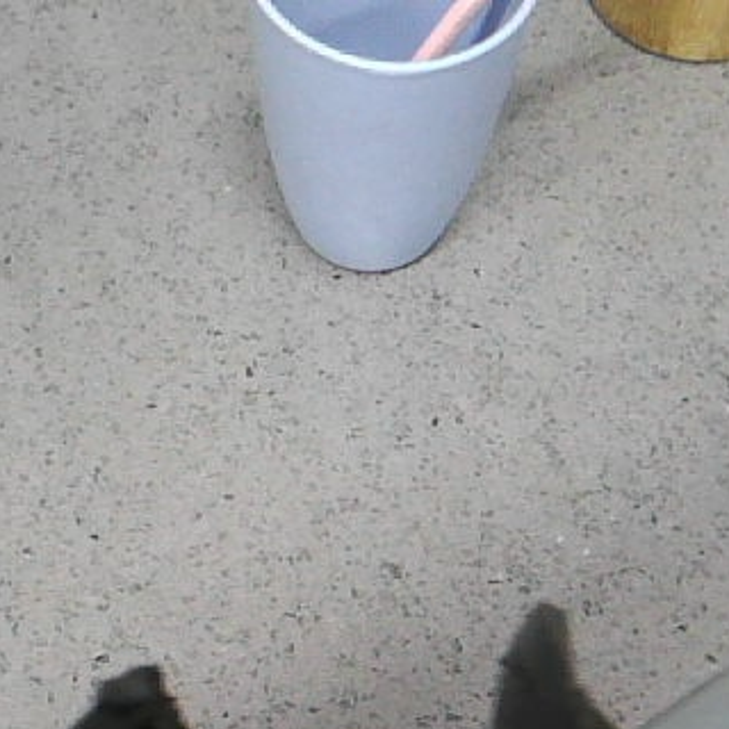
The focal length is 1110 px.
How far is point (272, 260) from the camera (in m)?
0.38
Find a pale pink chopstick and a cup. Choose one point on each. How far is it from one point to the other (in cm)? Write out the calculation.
Pale pink chopstick: pixel (436, 44), depth ≈ 30.5 cm
Cup: pixel (381, 135), depth ≈ 29.9 cm
Offset across the image ≈ 3.1 cm
Depth offset = 30.5 - 29.9 = 0.6 cm
Total distance = √(offset across the image² + depth offset²) = √(3.1² + 0.6²) = 3.2 cm
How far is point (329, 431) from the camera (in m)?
0.35
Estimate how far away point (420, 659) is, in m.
0.33
